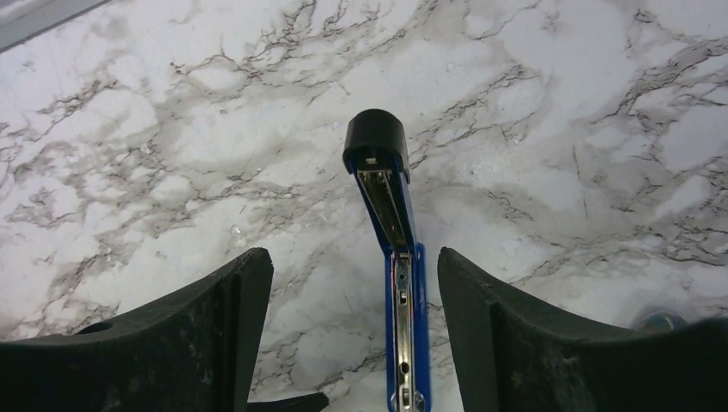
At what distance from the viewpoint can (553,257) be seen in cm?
28.5

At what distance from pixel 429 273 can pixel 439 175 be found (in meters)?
0.080

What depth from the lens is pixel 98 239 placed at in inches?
14.67

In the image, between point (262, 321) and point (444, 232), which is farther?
point (444, 232)

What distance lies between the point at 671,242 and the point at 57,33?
576 millimetres

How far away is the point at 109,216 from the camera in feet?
1.207

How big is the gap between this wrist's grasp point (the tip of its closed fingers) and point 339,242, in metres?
0.172

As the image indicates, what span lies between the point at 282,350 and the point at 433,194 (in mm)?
195

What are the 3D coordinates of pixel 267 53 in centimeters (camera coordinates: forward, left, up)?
(32.4, 8.6, 13.5)

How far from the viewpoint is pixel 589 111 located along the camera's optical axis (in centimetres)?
27.4

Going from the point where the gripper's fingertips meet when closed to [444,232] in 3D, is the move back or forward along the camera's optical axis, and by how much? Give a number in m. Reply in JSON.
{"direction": "forward", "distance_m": 0.152}

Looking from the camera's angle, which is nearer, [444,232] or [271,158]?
[444,232]

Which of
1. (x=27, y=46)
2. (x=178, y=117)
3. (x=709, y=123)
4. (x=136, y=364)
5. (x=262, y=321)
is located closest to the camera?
(x=136, y=364)

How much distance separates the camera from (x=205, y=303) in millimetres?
90

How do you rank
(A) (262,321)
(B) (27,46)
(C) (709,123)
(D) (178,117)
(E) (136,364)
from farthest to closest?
(B) (27,46), (D) (178,117), (C) (709,123), (A) (262,321), (E) (136,364)

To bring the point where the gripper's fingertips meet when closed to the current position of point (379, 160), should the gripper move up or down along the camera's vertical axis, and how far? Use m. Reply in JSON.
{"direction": "up", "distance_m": 0.040}

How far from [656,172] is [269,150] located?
303 mm

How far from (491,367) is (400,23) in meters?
0.283

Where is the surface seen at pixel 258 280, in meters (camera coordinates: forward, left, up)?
(0.131, 0.038, -0.025)

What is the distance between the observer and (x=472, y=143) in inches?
11.52

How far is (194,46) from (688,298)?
45.1 cm

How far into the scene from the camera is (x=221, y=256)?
34.4cm

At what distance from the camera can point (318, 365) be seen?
0.331m

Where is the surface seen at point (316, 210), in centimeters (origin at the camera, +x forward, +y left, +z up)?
(32.3, 4.3, -0.2)

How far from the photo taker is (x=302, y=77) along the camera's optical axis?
318 millimetres

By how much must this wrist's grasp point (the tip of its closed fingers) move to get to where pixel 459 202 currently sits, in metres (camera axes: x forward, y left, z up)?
(0.148, -0.080, 0.023)

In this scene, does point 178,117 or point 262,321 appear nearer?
point 262,321
